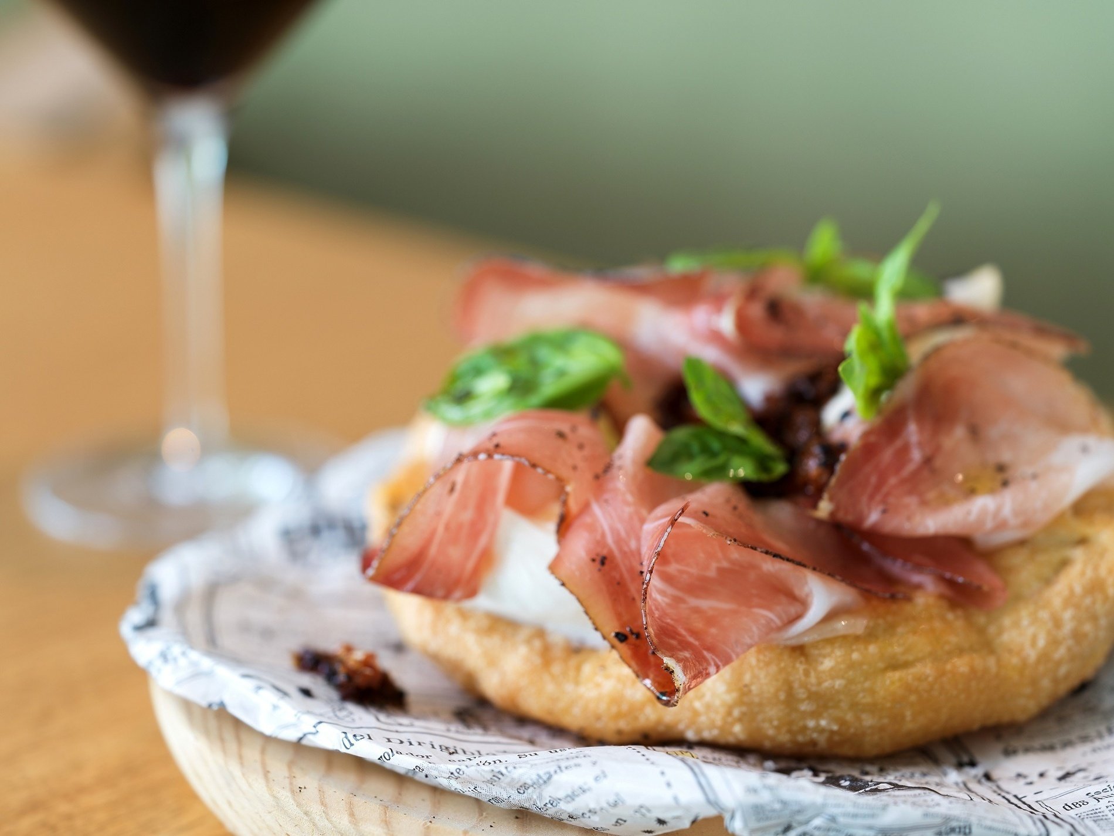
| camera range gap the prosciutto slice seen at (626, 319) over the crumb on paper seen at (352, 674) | 0.046 m |
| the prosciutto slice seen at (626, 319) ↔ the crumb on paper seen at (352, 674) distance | 0.087 m |
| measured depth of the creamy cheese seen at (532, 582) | 0.294 m |
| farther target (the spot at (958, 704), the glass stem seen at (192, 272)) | the glass stem seen at (192, 272) |
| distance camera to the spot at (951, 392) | 0.306 m |
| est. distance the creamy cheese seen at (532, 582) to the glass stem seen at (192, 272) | 0.169 m |
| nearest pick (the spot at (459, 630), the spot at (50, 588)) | the spot at (459, 630) |
